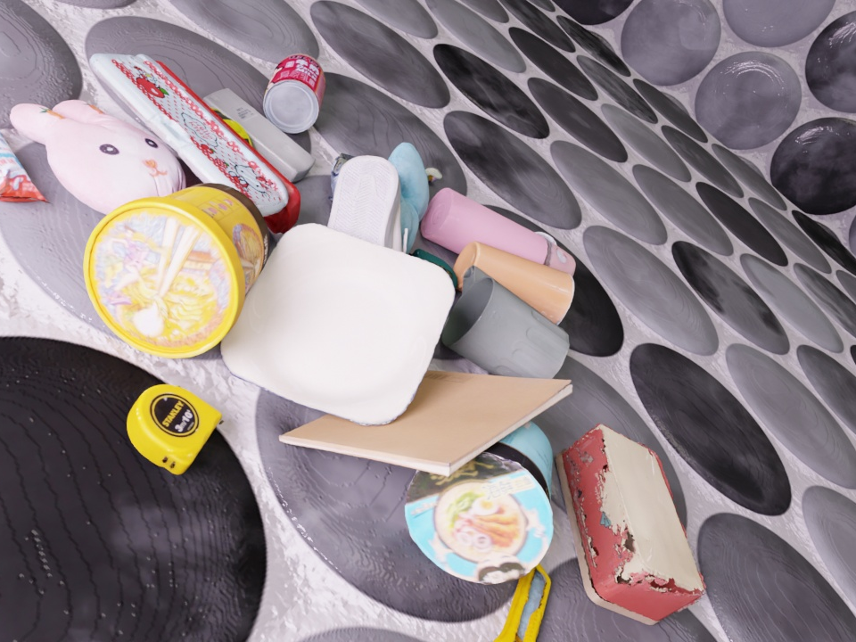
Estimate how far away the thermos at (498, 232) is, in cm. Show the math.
Opposite edges: (428, 207), (572, 274)
Physical span across the view ~ 19.5 cm
Apparent span = sqrt((572 - 428)**2 + (274 - 207)**2) = 159 px
Focal length ~ 820 px
Distance from the camera = focal length * physical span / apparent span = 820 * 19.5 / 159 = 100.6 cm
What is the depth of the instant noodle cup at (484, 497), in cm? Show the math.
Opposite edges: (514, 431), (513, 580)
Physical span across the view ~ 12.0 cm
Apparent span = sqrt((514 - 513)**2 + (580 - 431)**2) = 149 px
Distance from the camera = focal length * physical span / apparent span = 820 * 12.0 / 149 = 66.0 cm
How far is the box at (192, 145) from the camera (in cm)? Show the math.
Opposite edges: (103, 53), (290, 228)
Physical span across the view ~ 23.4 cm
Apparent span = sqrt((290 - 103)**2 + (228 - 53)**2) = 256 px
Distance from the camera = focal length * physical span / apparent span = 820 * 23.4 / 256 = 75.0 cm
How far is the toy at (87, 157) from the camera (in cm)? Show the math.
Opposite edges: (10, 112), (185, 186)
Physical span across the view ~ 16.4 cm
Apparent span = sqrt((185 - 10)**2 + (186 - 112)**2) = 190 px
Distance from the camera = focal length * physical span / apparent span = 820 * 16.4 / 190 = 70.8 cm
